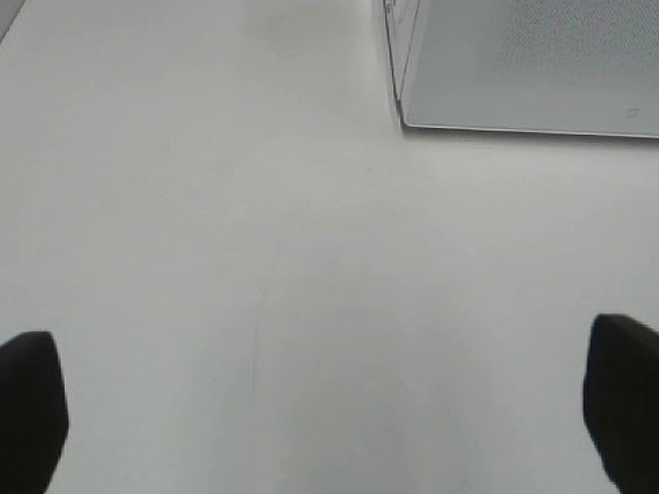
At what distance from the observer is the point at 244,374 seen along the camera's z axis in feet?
1.344

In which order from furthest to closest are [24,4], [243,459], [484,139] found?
1. [24,4]
2. [484,139]
3. [243,459]

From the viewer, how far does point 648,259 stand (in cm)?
48.9

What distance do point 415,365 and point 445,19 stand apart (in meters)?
0.236

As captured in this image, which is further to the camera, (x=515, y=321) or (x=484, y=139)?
(x=484, y=139)

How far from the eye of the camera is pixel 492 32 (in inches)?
18.47

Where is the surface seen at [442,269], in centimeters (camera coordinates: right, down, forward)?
(7.9, 1.6, 47.0)

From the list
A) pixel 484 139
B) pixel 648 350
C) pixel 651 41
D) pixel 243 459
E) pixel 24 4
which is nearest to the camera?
pixel 648 350

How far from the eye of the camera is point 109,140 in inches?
20.73

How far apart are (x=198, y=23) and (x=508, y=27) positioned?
0.312 m

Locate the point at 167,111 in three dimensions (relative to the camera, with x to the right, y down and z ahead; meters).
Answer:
(-0.137, -0.115, 0.553)

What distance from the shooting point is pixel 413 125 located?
0.538 metres

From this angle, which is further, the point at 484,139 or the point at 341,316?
the point at 484,139

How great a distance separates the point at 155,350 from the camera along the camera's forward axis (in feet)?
1.363

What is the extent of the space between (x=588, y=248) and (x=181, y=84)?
0.360 metres

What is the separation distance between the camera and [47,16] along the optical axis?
624 mm

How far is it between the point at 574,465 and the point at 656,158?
11.39 inches

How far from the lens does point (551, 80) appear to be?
0.506 m

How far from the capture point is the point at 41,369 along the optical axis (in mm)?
113

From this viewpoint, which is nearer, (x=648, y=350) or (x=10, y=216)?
(x=648, y=350)

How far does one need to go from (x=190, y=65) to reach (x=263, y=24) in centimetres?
9.4

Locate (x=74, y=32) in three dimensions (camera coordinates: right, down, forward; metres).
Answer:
(-0.239, -0.201, 0.611)

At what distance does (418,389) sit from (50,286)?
24.5 centimetres
